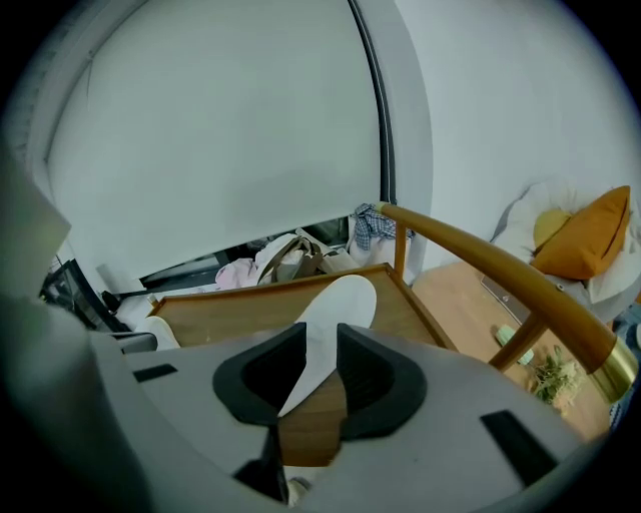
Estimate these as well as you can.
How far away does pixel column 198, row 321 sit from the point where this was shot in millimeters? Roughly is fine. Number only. 256
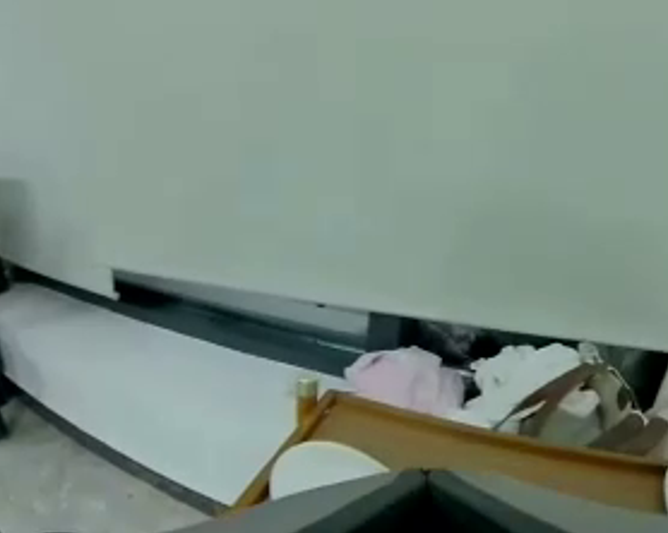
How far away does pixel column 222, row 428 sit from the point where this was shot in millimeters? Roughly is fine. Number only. 856
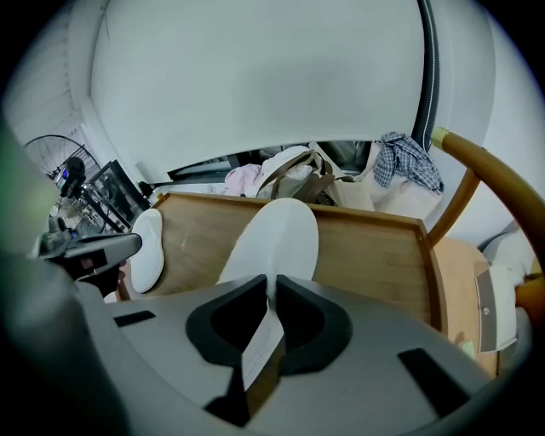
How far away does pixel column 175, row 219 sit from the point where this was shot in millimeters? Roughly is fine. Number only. 264
